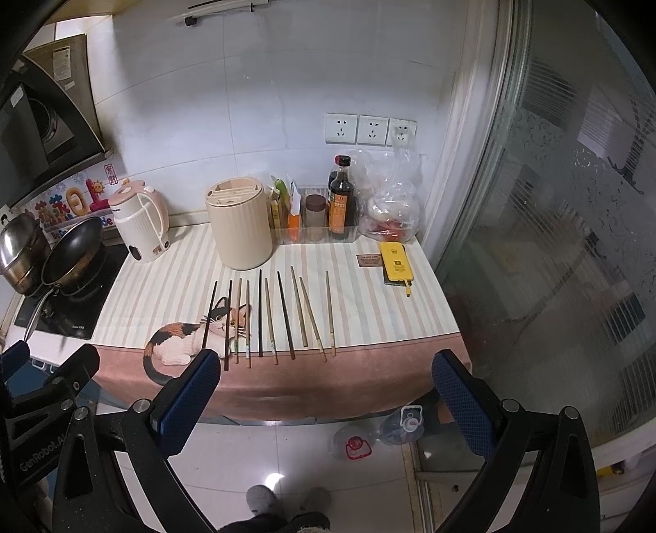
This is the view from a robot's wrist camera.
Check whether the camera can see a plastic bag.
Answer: yes
